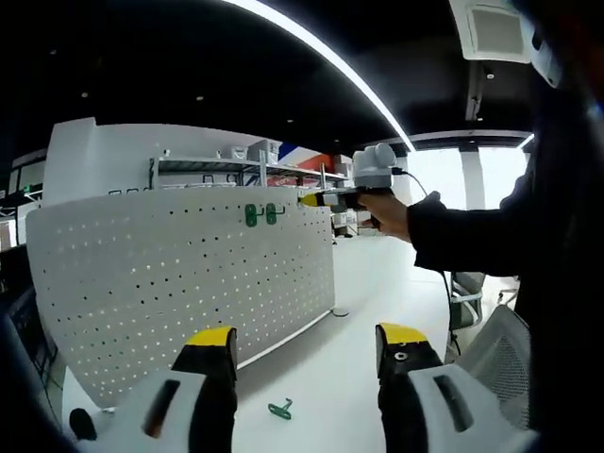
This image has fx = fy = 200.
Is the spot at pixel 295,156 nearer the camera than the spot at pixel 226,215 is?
no
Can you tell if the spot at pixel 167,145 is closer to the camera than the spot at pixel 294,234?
no
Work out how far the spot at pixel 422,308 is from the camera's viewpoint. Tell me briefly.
About 51.4 cm from the camera.
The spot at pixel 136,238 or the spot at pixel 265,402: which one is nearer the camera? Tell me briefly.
The nearer one is the spot at pixel 136,238.
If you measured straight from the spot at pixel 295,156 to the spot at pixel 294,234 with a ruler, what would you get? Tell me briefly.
It comes to 430.9 cm.
